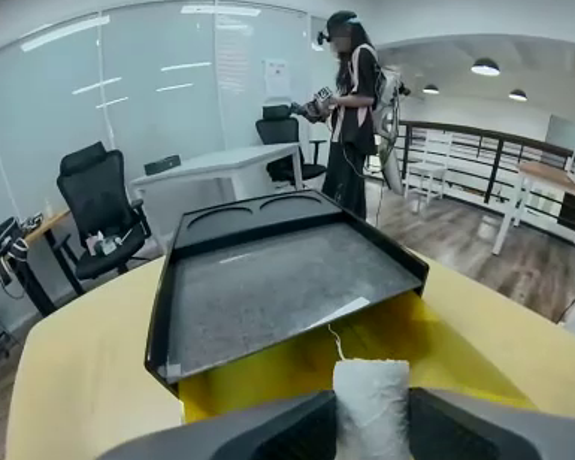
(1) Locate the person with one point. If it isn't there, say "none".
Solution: (356, 97)
